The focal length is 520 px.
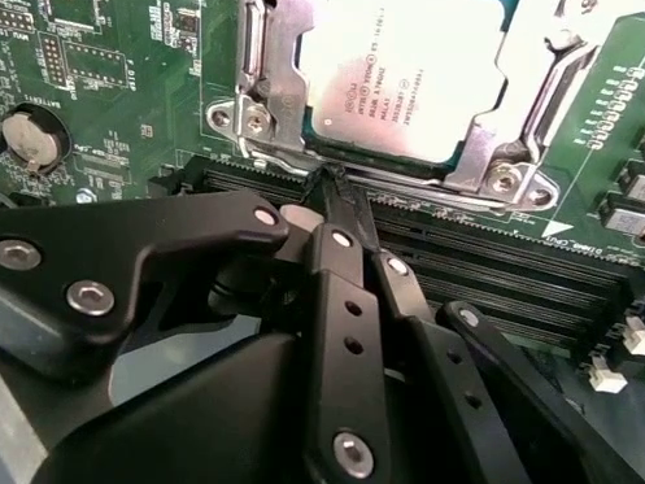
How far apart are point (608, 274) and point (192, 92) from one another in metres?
0.134

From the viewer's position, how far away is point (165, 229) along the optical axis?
3.67 inches

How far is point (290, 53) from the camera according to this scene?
0.129m

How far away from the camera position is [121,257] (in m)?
0.081

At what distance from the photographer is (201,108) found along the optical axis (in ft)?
0.502

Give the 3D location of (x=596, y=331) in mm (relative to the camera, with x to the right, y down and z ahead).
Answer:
(85, 28, 163)

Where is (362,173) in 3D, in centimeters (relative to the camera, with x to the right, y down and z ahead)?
(1.2, -2.0, 15.2)

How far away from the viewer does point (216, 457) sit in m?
0.064

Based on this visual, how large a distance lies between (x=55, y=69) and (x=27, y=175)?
2.05 inches

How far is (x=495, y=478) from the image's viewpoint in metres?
0.072

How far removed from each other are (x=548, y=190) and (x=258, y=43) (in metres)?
0.088

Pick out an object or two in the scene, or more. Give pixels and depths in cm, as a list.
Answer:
- green motherboard [108,46]: 14.6 cm
- cpu [405,59]: 12.3 cm
- metal-framed socket [264,46]: 13.0 cm

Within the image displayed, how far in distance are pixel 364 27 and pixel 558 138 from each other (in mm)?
59

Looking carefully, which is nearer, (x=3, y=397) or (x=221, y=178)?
(x=3, y=397)

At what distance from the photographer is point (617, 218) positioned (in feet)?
0.457

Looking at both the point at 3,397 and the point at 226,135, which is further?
the point at 226,135

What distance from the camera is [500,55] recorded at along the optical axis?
0.390 feet

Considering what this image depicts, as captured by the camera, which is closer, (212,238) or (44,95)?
(212,238)
